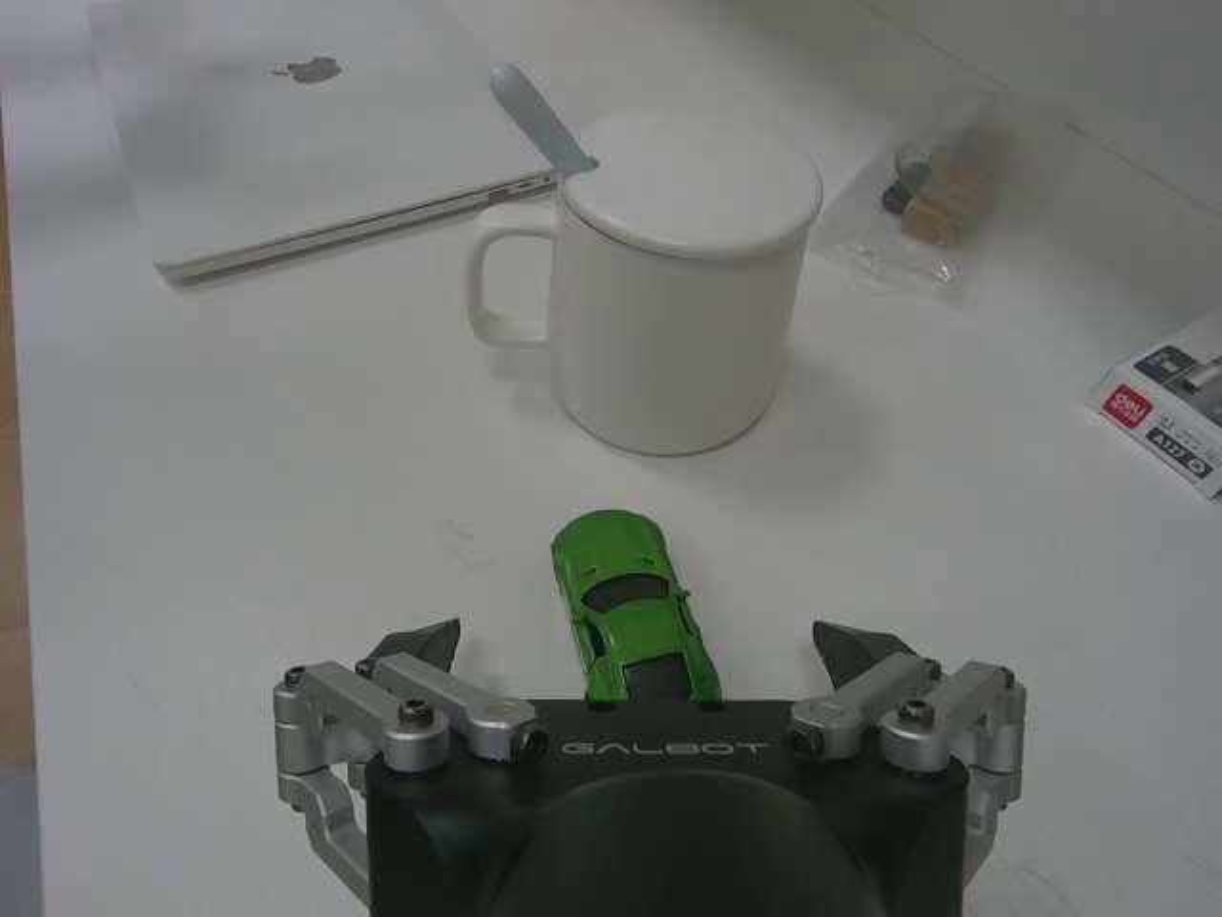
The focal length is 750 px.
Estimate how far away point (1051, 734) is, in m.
0.23
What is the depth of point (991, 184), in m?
0.40
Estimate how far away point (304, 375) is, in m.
0.31
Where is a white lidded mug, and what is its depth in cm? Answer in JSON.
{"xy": [669, 308], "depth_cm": 23.6}
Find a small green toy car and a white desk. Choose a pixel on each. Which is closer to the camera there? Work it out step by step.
Small green toy car: pixel (634, 604), depth ≈ 22.3 cm
White desk: pixel (289, 497), depth ≈ 27.2 cm
Depths: 22.3 < 27.2
Answer: small green toy car
